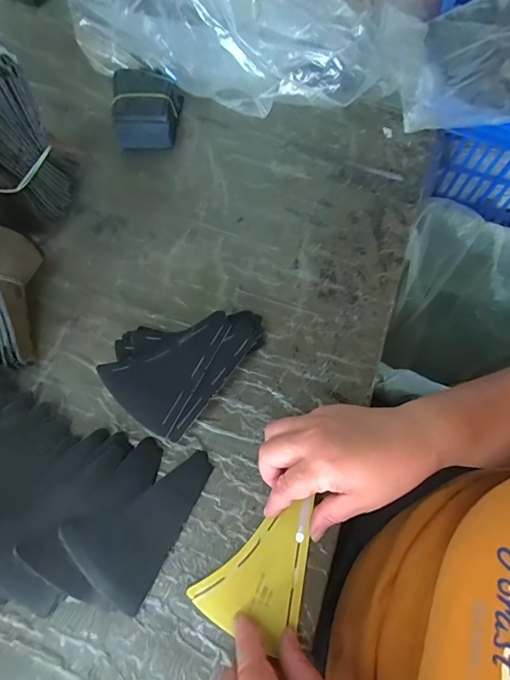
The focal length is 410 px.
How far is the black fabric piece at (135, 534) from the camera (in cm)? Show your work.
Endpoints: (66, 549), (212, 466)
True size ≈ 13.6 cm
Size in the image = sqrt((212 - 66)^2 + (549 - 466)^2) = 168 px
Distance from the camera = focal length * true size / size in the image = 410 * 13.6 / 168 = 33.2 cm
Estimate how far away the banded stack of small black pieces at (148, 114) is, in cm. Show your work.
Endpoints: (146, 70), (146, 150)
True size ≈ 10.4 cm
Size in the image = 150 - 70 = 80 px
Distance from the camera = focal length * true size / size in the image = 410 * 10.4 / 80 = 53.3 cm
